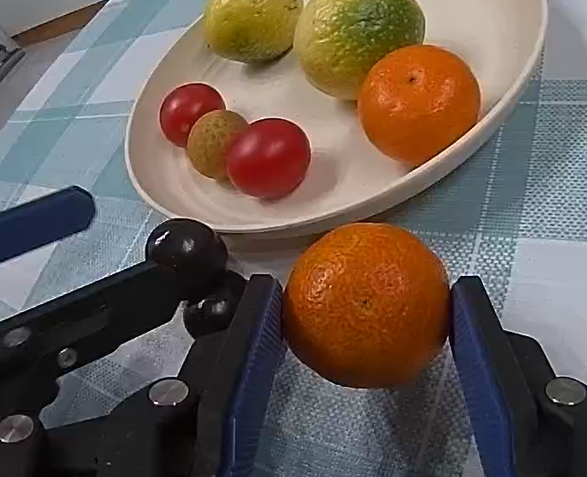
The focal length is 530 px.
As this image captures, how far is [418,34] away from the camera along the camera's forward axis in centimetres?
18.6

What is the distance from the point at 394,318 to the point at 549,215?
75 millimetres

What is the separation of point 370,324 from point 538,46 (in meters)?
0.112

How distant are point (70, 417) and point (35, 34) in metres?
2.328

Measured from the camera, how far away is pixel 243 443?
0.085 m

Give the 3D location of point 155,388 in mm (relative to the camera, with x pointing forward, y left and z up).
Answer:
(87, 24, -26)

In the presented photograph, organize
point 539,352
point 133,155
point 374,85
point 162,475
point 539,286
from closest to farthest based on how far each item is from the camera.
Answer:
point 162,475 → point 539,352 → point 539,286 → point 374,85 → point 133,155

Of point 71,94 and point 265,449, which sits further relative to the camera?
point 71,94

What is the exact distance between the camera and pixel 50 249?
26.8cm

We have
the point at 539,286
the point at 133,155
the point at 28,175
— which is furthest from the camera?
the point at 28,175

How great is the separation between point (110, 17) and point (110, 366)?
371mm

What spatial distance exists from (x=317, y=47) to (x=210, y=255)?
0.283 feet

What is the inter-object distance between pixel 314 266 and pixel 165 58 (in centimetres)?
19.6

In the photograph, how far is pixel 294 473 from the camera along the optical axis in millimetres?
145

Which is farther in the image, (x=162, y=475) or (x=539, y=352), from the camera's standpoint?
(x=539, y=352)

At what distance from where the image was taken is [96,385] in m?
0.198

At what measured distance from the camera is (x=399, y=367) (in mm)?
115

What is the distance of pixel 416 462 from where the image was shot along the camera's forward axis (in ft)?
0.433

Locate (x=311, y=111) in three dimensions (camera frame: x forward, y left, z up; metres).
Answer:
(0.227, -0.008, 0.055)

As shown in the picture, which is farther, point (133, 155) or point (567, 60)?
point (133, 155)

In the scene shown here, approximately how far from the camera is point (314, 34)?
185 millimetres

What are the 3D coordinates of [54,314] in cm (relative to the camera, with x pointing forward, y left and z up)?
(13.0, 6.4, -2.2)

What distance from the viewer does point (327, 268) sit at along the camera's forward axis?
118 mm
